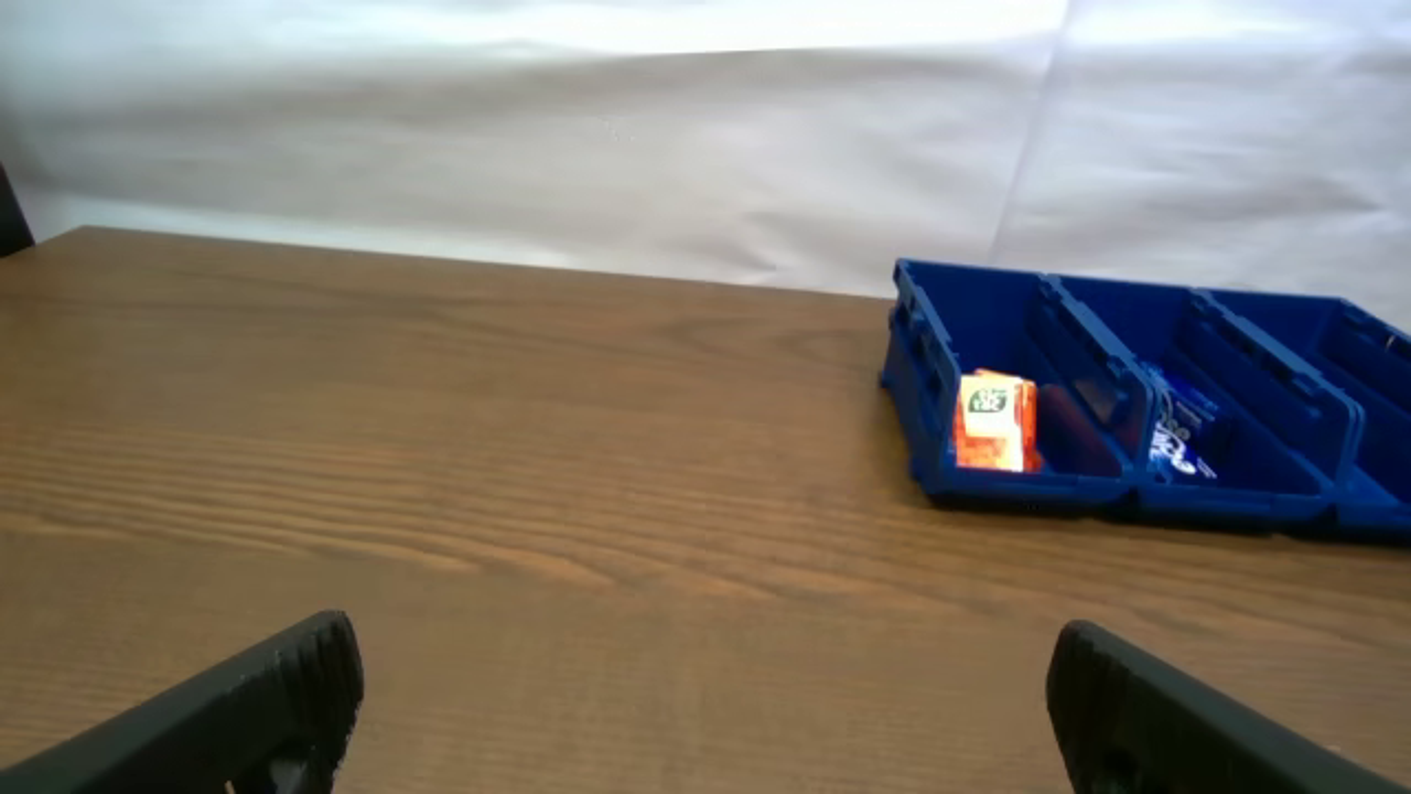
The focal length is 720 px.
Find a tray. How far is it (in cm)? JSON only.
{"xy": [1037, 490], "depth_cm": 36.0}
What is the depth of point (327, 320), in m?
0.512
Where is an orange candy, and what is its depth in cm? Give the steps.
Location: (997, 420)
Opposite edges: (997, 373), (997, 468)
Size in the image = 468 − 373 = 95 px
Actual size ≈ 5.1 cm
Depth = focal length × actual size / size in the image = 720 × 5.1 / 95 = 38.7 cm
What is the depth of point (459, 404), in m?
0.433
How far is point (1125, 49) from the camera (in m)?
0.487
